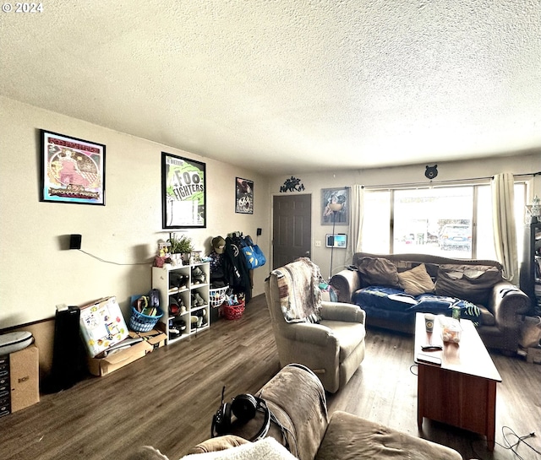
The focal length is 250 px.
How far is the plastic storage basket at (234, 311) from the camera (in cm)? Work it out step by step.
Opposite edges: (220, 308), (244, 308)
Actual size: about 37.0 cm
Size in pixels = 244 - 220 = 24 px
Distance = focal length * actual size / size in pixels = 250 * 37.0 / 24 = 385.4 cm
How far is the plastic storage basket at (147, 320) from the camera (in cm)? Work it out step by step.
Opposite edges: (129, 317), (162, 317)
Actual size: about 36.5 cm
Size in pixels = 162 - 129 = 33 px
Distance = focal length * actual size / size in pixels = 250 * 36.5 / 33 = 276.5 cm
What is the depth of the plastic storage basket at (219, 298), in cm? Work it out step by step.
Opposite edges: (218, 287), (218, 307)
Actual size: about 28.7 cm
Size in pixels = 307 - 287 = 20 px
Distance = focal length * actual size / size in pixels = 250 * 28.7 / 20 = 358.8 cm
